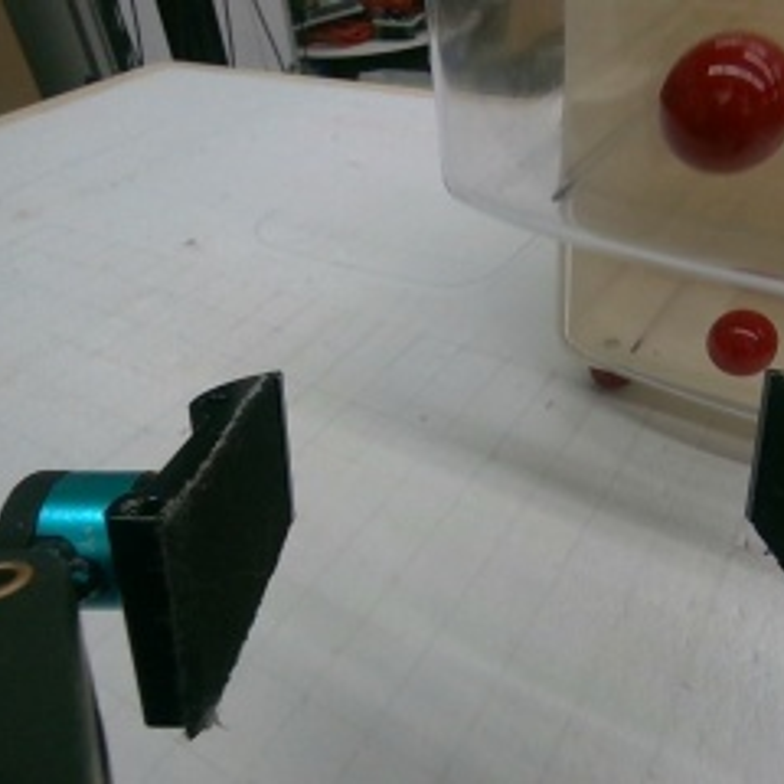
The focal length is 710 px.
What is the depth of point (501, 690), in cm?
17.1
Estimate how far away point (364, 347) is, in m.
0.28
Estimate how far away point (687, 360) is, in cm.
21.6
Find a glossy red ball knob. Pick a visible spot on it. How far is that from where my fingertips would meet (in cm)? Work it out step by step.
Where the fingertips would meet: at (503, 432), depth ≈ 11.2 cm
Glossy red ball knob: at (743, 334), depth ≈ 17.8 cm
Ahead = object depth - fingertip depth = 17.8 - 11.2 = 6.6 cm
Right of the fingertips ≈ 6.6 cm
Down from the fingertips ≈ -2.1 cm
Distance = sqrt(ahead^2 + right^2 + down^2) = sqrt(6.6^2 + 6.6^2 + (-2.1)^2) = 9.6 cm
